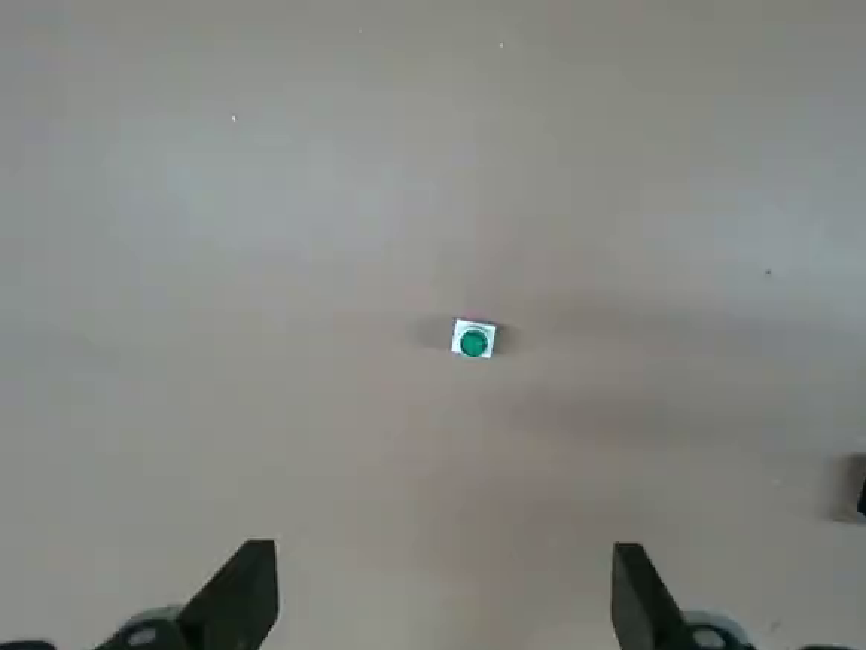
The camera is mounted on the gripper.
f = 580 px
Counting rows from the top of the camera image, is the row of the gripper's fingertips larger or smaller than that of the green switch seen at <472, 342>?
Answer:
larger
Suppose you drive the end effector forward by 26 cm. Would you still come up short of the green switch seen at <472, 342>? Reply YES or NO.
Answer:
YES
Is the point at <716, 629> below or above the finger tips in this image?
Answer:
below
